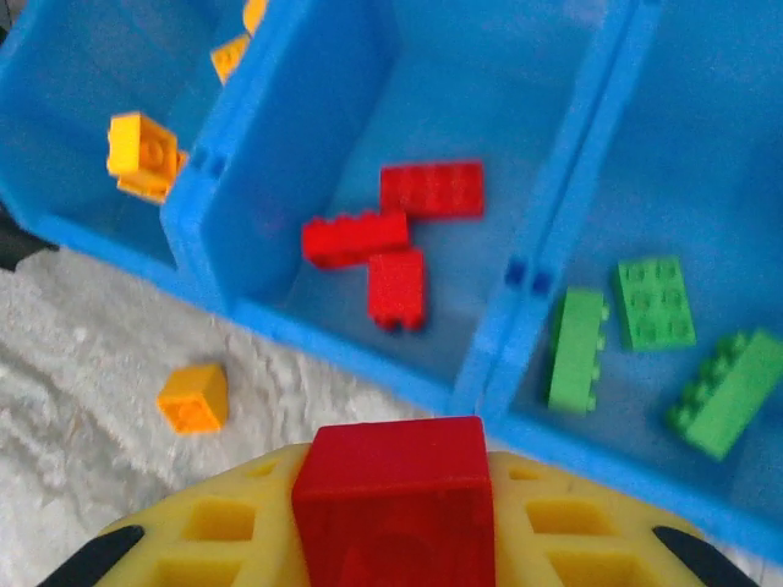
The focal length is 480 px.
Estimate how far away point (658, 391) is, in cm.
26.5
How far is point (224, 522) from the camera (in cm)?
6.8
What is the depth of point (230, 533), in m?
0.07
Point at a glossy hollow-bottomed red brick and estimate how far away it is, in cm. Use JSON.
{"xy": [393, 495], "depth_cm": 6.6}
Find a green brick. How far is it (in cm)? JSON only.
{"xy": [656, 318], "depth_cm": 25.5}
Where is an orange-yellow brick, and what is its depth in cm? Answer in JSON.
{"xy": [193, 396], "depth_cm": 28.4}
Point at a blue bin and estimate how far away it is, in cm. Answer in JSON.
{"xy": [689, 182], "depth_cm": 28.6}
